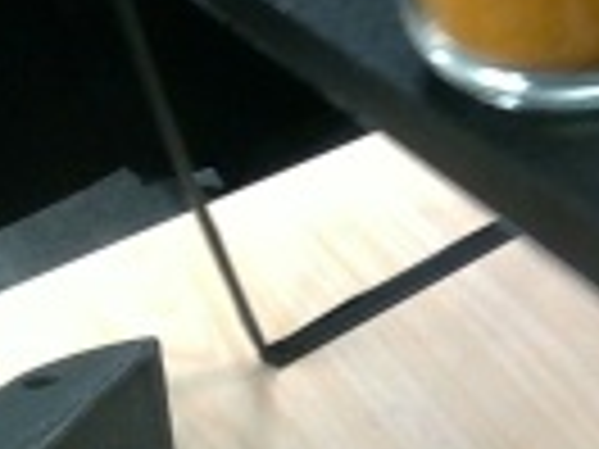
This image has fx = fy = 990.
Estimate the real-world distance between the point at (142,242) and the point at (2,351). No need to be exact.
About 8 centimeters
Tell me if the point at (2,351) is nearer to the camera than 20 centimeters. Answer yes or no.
No
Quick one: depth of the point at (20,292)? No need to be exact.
About 48 centimeters
